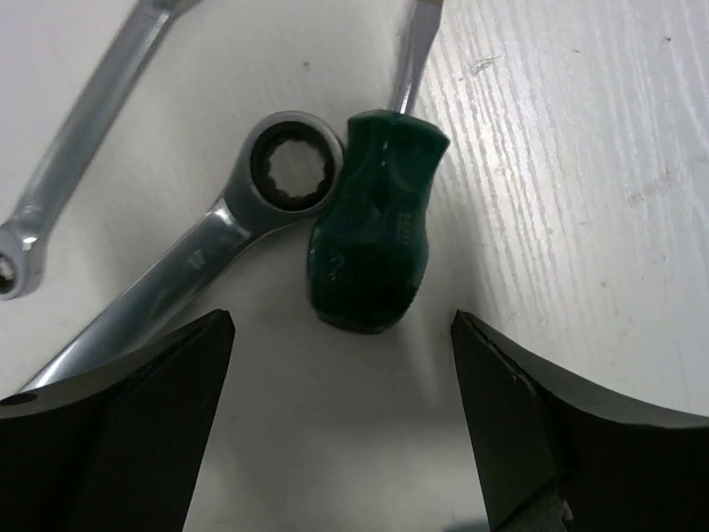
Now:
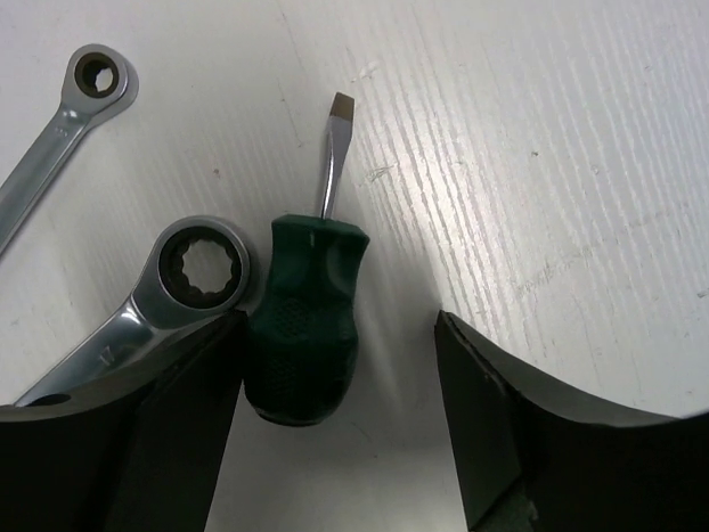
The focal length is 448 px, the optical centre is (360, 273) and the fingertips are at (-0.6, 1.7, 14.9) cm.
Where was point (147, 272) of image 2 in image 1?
[237, 172]
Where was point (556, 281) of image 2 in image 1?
[675, 190]
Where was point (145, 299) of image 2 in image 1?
[235, 199]
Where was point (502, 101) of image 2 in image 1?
out of view
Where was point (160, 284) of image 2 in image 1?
[250, 183]
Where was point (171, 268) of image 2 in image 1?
[261, 167]
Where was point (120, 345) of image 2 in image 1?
[211, 248]
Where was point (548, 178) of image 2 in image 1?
[680, 68]
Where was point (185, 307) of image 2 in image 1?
[275, 208]
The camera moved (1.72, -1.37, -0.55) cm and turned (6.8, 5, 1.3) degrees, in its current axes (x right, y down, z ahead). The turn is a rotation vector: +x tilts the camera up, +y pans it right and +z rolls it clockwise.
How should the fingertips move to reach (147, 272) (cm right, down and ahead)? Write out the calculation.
Match in image 1: (237, 172)
Lens distortion: small
Corrected for the turn = (237, 172) rotated by (-6.8, -5, -1.3) degrees = (195, 228)
Disparity in x = 195 - 147 = 48 px
Pixels from centre = 195 - 360 = -165 px
Depth = (focal length × move right - pixels from centre × move ahead) / disparity = (448 × 1.72 - (-165) × (-0.55)) / 48 = (770.56 - 90.75) / 48 = 679.81 / 48 = 14.2 cm
Right of the camera = (x - centre x) × depth / focal length = (147 - 360) × 14.2 / 448 = -6.8 cm
Down from the camera = (y - centre y) × depth / focal length = (272 - 273) × 14.2 / 448 = 0.0 cm
Offset = (right, down, depth) - fingertips = (-6.8, 0.0, 14.2) - (-0.6, 1.7, 14.9) = (-6.2, -1.7, -0.7) cm
Between the fingers? no
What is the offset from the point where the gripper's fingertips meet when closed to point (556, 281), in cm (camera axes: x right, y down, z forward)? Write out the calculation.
Match in image 1: (675, 190)
Lens distortion: small
Corrected for the turn = (675, 190) rotated by (-6.8, -5, -1.3) degrees = (614, 241)
Disparity in x = 614 - 556 = 58 px
Pixels from centre = 614 - 360 = 254 px
Depth = (focal length × move right - pixels from centre × move ahead) / disparity = (448 × 1.72 - 254 × (-0.55)) / 58 = (770.56 - (-139.7)) / 58 = 910.26 / 58 = 15.7 cm
Right of the camera = (x - centre x) × depth / focal length = (556 - 360) × 15.7 / 448 = 6.9 cm
Down from the camera = (y - centre y) × depth / focal length = (281 - 273) × 15.7 / 448 = 0.3 cm
Offset = (right, down, depth) - fingertips = (6.9, 0.3, 15.7) - (-0.6, 1.7, 14.9) = (7.5, -1.4, 0.8) cm
Between the fingers? no
